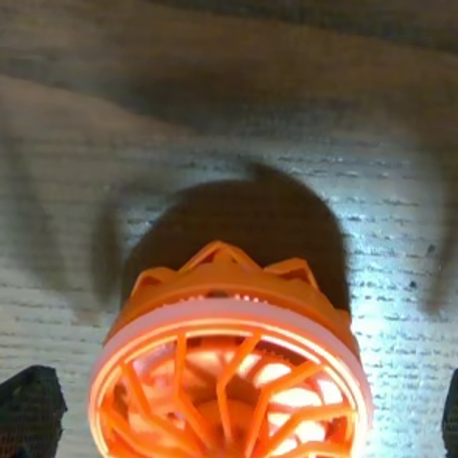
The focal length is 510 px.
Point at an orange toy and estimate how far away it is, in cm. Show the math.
Location: (231, 402)
Endpoints: (95, 369), (362, 369)
Apparent span = 362 - 95 = 267 px
Actual span ≈ 4.4 cm
Depth = focal length × actual span / apparent span = 510 × 4.4 / 267 = 8.4 cm
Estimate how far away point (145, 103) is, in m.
0.087
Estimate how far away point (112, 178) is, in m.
0.094
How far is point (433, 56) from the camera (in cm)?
8.2
